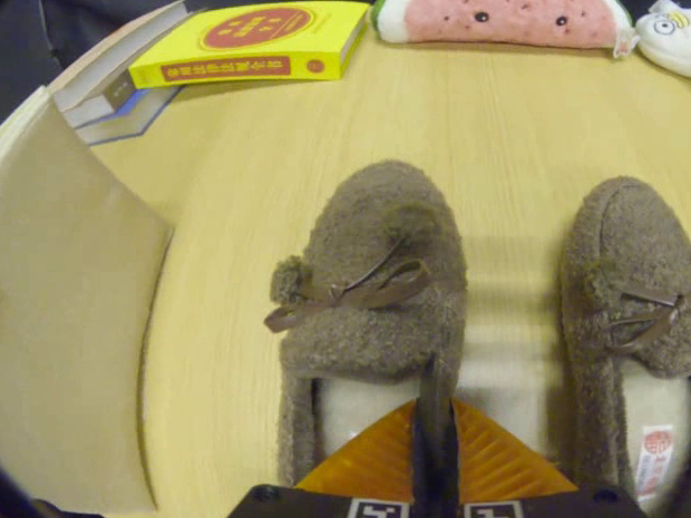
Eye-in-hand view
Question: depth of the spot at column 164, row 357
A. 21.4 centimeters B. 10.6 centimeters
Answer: A.

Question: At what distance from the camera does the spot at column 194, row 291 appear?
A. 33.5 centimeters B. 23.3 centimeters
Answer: B.

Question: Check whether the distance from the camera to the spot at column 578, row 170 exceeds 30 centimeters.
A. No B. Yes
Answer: A.

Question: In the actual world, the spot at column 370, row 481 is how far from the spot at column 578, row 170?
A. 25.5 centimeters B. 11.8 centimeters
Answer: A.

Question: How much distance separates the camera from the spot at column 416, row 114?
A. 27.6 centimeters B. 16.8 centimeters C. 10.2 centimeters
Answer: A.

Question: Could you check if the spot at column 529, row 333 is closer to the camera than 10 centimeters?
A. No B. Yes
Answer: A.

